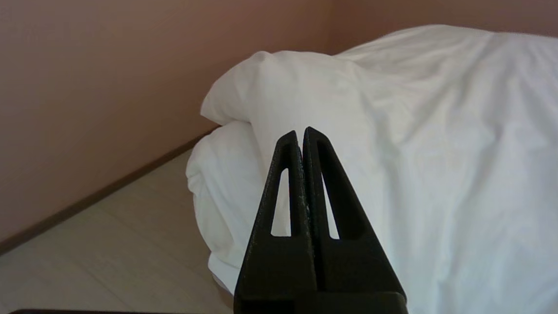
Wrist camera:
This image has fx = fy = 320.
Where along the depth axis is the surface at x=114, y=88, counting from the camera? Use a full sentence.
The surface at x=114, y=88 lies at roughly 1.25 metres from the camera.

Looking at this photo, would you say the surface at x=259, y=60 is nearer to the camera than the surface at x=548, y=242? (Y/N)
N

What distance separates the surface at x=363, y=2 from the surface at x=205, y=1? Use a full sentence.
As the crow flies, the surface at x=363, y=2 to the surface at x=205, y=1 is 1.37 metres.

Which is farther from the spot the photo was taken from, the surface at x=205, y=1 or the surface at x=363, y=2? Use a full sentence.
In terms of distance to the camera, between the surface at x=205, y=1 and the surface at x=363, y=2 the larger belongs to the surface at x=363, y=2.

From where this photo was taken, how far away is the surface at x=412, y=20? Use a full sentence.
The camera depth at the surface at x=412, y=20 is 2.21 metres.

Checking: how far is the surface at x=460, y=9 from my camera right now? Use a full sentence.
The distance from the camera to the surface at x=460, y=9 comes out to 2.04 metres.

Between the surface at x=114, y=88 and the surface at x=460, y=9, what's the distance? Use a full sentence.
The real-world distance between the surface at x=114, y=88 and the surface at x=460, y=9 is approximately 2.10 metres.

